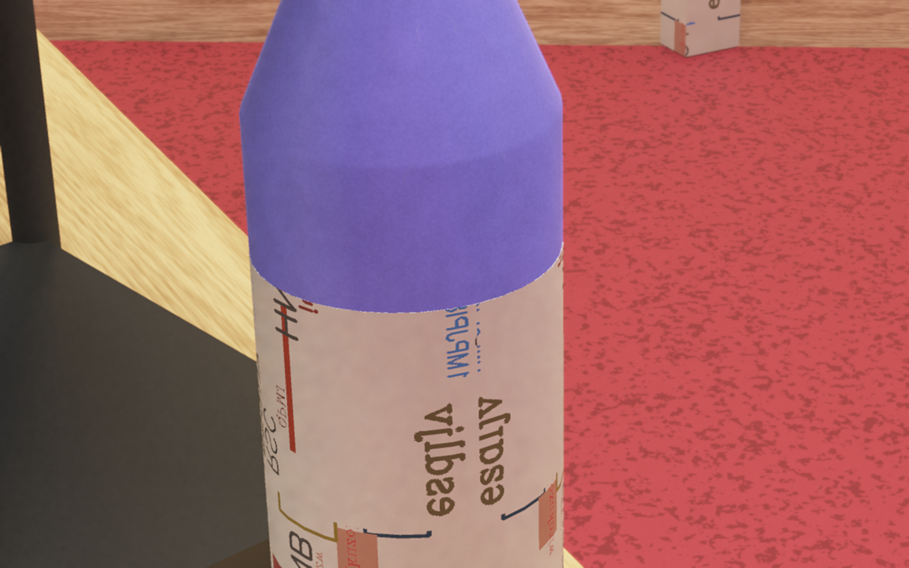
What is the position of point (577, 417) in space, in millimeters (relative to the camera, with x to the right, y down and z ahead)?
(119, 129, 2093)

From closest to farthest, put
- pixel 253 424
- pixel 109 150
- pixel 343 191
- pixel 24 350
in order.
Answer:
pixel 343 191 < pixel 253 424 < pixel 24 350 < pixel 109 150

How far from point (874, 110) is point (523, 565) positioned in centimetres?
233.4

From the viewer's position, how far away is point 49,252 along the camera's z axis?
852 mm

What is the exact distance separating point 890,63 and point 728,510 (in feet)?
3.859

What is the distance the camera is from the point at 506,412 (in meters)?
0.511

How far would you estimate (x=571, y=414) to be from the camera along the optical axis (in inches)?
82.54

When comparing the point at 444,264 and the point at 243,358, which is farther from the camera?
the point at 243,358

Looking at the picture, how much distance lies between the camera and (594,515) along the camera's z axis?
193.3 centimetres

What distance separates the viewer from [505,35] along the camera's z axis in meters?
0.486

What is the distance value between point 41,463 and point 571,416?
141.2cm

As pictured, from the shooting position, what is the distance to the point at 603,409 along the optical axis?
210.5cm

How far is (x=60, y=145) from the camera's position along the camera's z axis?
0.981 metres

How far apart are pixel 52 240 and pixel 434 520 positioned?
0.389 m

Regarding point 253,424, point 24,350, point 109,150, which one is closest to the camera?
point 253,424

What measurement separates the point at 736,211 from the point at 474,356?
2.044 meters

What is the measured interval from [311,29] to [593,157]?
2.203m

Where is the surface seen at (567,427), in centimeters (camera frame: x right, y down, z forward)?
(10.9, 13.8, 207.4)

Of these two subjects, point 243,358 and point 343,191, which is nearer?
point 343,191

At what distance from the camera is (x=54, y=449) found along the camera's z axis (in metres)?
0.714

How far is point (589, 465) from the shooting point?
2.011 meters

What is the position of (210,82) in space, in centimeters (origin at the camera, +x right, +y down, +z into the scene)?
(-33.2, -27.5, 293.9)

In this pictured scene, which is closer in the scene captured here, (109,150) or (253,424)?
(253,424)
